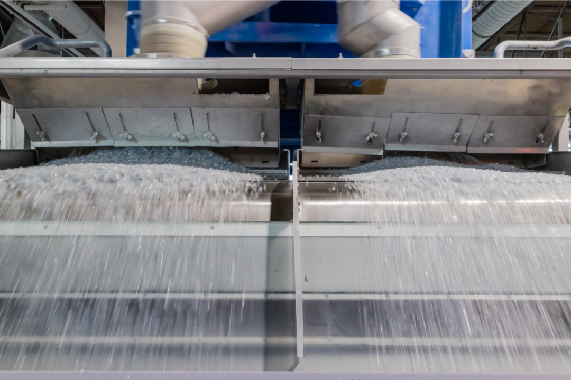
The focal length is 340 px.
- distance from camera to the stainless steel panel at pixel [128, 93]?
- Approximately 109.6 centimeters.
- What is the maximum extent of the stainless steel panel at pixel [128, 93]?
- Approximately 86.3 centimeters.
- Determine the distance from the round duct elbow at pixel [173, 37] to the stainless steel panel at pixel [128, 93].
- Approximately 23.0 centimeters.
- I want to know how far the round duct elbow at pixel [173, 37] is from the camera.
- Approximately 104.7 centimeters.
